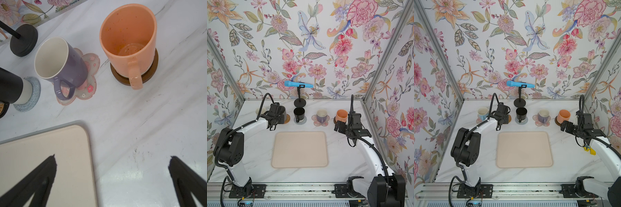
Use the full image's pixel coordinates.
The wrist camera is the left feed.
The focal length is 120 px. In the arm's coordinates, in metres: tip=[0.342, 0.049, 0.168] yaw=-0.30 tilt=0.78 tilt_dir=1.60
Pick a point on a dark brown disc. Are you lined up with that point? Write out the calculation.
Dark brown disc: pixel (153, 71)
Going straight down, the gripper lands at: (133, 143)
Gap right in the image ≈ 0.050 m
Gap up in the image ≈ 0.138 m
Image right, in the arm's axes = (cos(yaw), sin(yaw)) = (cos(-0.30), sin(-0.30)) = (0.955, -0.296)
Image up, in the arm's axes = (-sin(yaw), cos(yaw)) = (0.296, 0.955)
Move = gap right × image right + gap up × image up = 0.050 × (0.955, -0.296) + 0.138 × (0.296, 0.955) = (0.089, 0.117) m
New position = tip + move = (0.342, 0.049) + (0.089, 0.117) = (0.431, 0.166) m
Length of the move = √(0.089² + 0.117²) = 0.147 m
Lined up (within 0.02 m)? 0.147 ≥ 0.02, so no
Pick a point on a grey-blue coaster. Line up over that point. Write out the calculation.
Grey-blue coaster: pixel (35, 90)
Going straight down, the gripper lands at: (133, 143)
Gap right in the image ≈ -0.281 m
Gap up in the image ≈ 0.136 m
Image right, in the arm's axes = (cos(yaw), sin(yaw)) = (cos(-0.30), sin(-0.30)) = (0.955, -0.296)
Image up, in the arm's axes = (-sin(yaw), cos(yaw)) = (0.296, 0.955)
Move = gap right × image right + gap up × image up = -0.281 × (0.955, -0.296) + 0.136 × (0.296, 0.955) = (-0.228, 0.213) m
New position = tip + move = (0.342, 0.049) + (-0.228, 0.213) = (0.114, 0.262) m
Length of the move = √((-0.228)² + 0.213²) = 0.312 m
Lined up already (within 0.02 m)? 0.312 ≥ 0.02, so no
